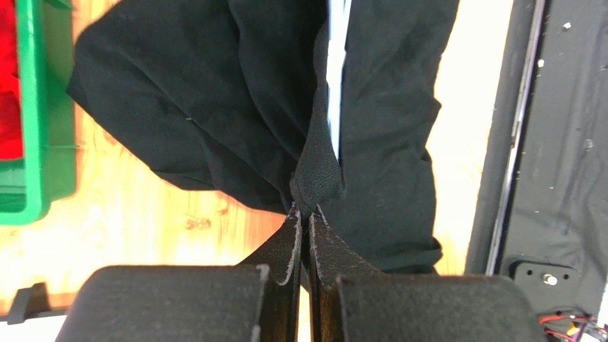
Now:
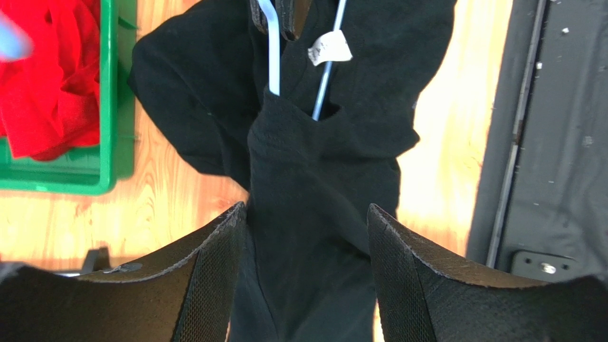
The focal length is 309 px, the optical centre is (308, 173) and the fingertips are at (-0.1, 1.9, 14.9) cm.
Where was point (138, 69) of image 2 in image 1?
[85, 70]
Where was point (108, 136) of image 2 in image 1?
[35, 148]
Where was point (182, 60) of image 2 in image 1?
[145, 53]
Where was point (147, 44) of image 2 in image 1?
[95, 35]
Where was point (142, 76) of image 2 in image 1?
[92, 79]
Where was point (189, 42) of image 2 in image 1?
[152, 29]
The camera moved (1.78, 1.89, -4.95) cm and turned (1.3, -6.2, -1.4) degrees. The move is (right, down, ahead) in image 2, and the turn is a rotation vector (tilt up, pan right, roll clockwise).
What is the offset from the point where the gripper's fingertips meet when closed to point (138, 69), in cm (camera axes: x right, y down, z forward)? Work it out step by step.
Same point in image 1: (85, 70)
Lens distortion: too large to triangulate
Depth by eye ≈ 29.1 cm
Right of the camera ≈ -16.2 cm
Down from the camera ≈ -9.9 cm
From the fingertips = (right, down, depth) - fingertips = (-16.2, -9.9, 29.1) - (-0.1, 1.9, 14.9) = (-16.1, -11.8, 14.2) cm
Between the fingers? no
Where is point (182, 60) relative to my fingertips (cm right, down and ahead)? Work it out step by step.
Same point in image 1: (145, 53)
Lens distortion: small
Without the rotation = (145, 53) rotated by (-1.3, 6.2, 1.4) degrees = (189, 63)
Shift in x = 189 - 182 = 7 px, too small to triangulate
Depth by eye ≈ 28.2 cm
Right of the camera = (x - centre x) · depth / focal length = (182 - 308) · 28.2 / 309 = -11.5 cm
Down from the camera = (y - centre y) · depth / focal length = (60 - 173) · 28.2 / 309 = -10.3 cm
From the fingertips = (right, down, depth) - fingertips = (-11.5, -10.3, 28.2) - (-0.1, 1.9, 14.9) = (-11.4, -12.2, 13.3) cm
Between the fingers? no
